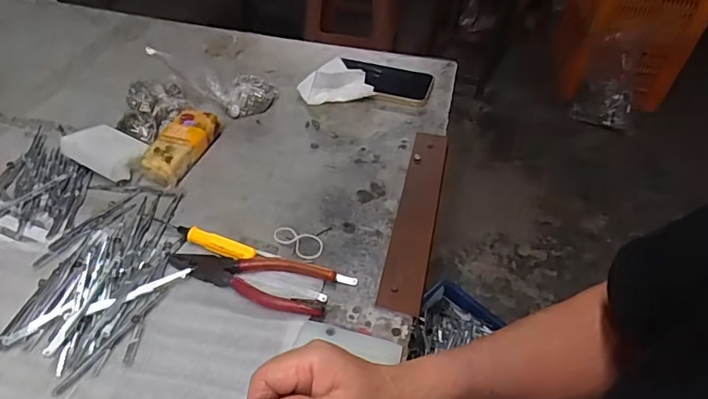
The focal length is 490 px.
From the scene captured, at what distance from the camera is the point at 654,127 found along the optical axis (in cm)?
157.1

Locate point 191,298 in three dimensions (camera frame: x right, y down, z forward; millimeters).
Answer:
(-140, 85, 416)

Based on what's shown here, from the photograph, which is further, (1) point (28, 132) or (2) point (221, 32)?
(2) point (221, 32)

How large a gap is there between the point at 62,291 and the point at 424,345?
2.446ft

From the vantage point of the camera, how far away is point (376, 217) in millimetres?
501

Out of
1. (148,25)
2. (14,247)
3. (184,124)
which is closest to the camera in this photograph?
(14,247)

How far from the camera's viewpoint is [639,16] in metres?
1.389

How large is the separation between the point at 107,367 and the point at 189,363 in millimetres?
63

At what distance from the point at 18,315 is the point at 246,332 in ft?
0.621

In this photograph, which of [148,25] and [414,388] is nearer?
[414,388]

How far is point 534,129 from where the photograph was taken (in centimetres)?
161.4

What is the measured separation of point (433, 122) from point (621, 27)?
1091 millimetres

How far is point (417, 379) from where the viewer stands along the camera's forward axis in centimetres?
32.7

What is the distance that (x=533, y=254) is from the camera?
1.269 m

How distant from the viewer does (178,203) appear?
1.634 ft

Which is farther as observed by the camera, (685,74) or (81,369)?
(685,74)

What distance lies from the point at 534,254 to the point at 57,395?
1.134 meters

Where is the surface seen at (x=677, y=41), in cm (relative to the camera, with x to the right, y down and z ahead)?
(90.5, -44.4, 142.9)

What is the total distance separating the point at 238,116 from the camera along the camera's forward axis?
1.992 feet

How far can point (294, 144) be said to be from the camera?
576 mm

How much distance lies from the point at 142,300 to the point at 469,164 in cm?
123.8

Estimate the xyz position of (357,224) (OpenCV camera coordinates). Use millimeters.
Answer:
(3, 25, 495)

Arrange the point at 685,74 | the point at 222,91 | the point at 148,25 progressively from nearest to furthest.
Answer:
the point at 222,91 → the point at 148,25 → the point at 685,74
